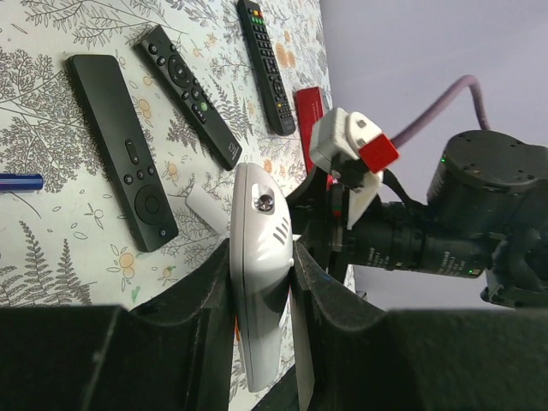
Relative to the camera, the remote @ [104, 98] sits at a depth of 240 mm.
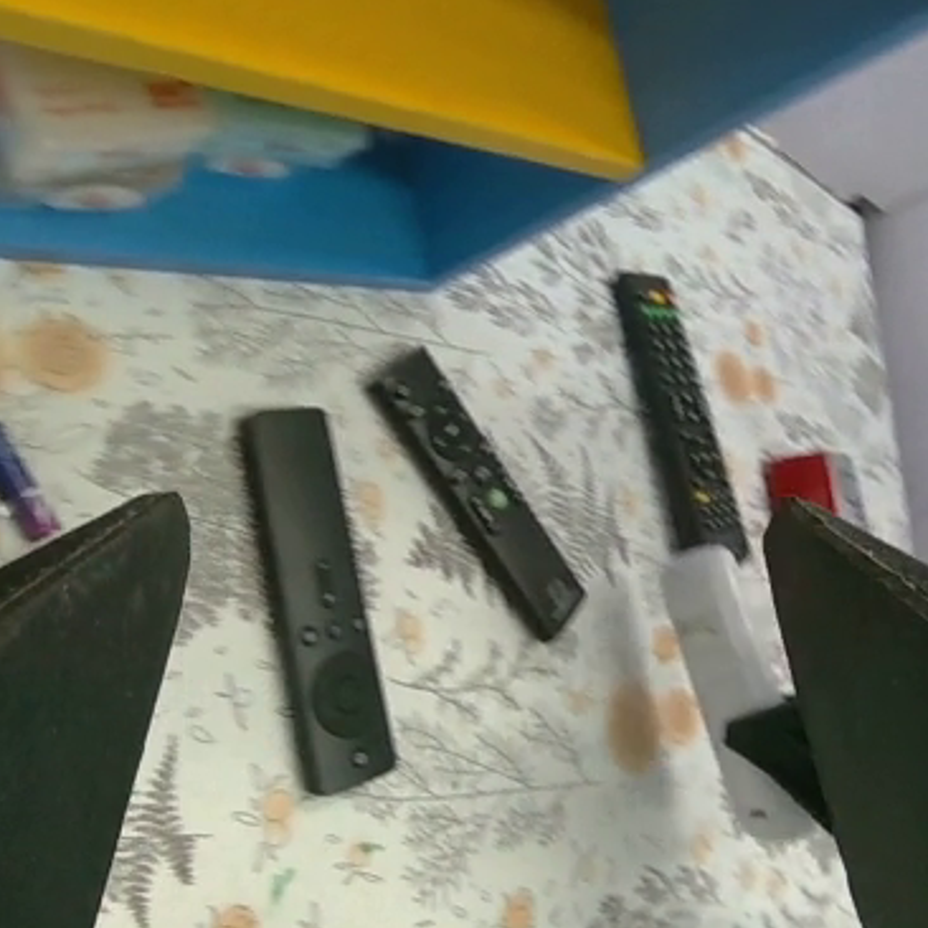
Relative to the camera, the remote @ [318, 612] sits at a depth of 386 mm.
